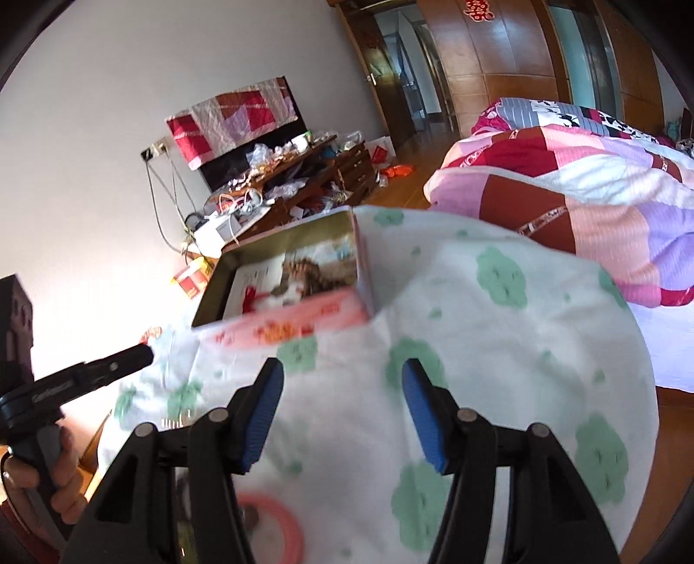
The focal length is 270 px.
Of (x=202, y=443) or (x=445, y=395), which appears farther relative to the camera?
(x=445, y=395)

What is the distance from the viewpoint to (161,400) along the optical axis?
253mm

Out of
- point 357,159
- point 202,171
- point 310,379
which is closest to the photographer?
point 310,379

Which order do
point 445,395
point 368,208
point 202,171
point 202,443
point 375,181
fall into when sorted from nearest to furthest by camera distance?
point 202,443 → point 445,395 → point 368,208 → point 202,171 → point 375,181

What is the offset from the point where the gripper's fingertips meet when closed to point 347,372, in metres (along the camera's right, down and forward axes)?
(0.006, 0.028, 0.088)

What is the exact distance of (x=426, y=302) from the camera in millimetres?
238

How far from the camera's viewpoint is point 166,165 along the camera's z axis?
3.770 feet

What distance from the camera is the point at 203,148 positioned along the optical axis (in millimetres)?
1151

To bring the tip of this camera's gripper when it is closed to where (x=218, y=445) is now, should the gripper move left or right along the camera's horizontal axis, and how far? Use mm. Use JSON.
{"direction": "left", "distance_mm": 35}

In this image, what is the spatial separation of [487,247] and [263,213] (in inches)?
45.20

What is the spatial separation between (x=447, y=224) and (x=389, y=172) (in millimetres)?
2097

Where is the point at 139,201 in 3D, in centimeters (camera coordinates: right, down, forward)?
(-110.1, -51.9, 108.9)

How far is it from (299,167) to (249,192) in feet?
1.79

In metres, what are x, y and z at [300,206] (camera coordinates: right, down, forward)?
(-0.237, -0.547, 1.560)

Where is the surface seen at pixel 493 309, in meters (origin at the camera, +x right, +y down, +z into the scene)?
(0.133, 0.012, 0.201)

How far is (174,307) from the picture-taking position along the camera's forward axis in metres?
1.38

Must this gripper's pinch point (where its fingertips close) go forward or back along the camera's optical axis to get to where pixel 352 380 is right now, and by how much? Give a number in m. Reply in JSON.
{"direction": "forward", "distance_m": 0.080}

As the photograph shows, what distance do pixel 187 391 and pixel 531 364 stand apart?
0.34 m

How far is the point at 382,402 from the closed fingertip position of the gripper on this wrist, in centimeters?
7.7

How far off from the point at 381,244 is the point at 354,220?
0.05 meters

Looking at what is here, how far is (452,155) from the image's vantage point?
0.81 metres

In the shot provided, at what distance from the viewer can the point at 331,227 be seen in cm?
34.5

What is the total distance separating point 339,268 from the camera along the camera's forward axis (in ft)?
1.04

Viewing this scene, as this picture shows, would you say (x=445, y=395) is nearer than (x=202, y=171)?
Yes

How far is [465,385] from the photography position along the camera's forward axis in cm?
16.8

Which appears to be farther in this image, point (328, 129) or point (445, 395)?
point (328, 129)

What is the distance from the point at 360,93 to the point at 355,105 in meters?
0.23
